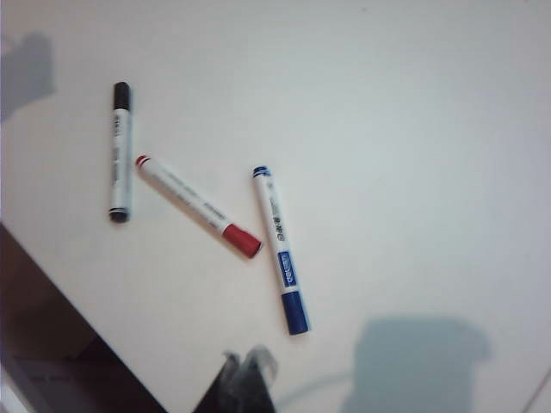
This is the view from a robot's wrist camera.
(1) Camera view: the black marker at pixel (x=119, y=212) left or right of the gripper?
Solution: left
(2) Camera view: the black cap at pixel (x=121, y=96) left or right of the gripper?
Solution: left
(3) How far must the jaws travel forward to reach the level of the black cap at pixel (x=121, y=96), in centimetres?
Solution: 32.5 centimetres
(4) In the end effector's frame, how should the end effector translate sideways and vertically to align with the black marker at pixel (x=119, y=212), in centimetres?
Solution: 14.0 centimetres to the left and 10.7 centimetres down
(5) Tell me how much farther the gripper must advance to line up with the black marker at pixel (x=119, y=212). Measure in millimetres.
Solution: 230 millimetres
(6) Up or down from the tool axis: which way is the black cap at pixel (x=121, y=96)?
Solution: down
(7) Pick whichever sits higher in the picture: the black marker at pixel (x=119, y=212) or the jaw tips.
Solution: the black marker at pixel (x=119, y=212)
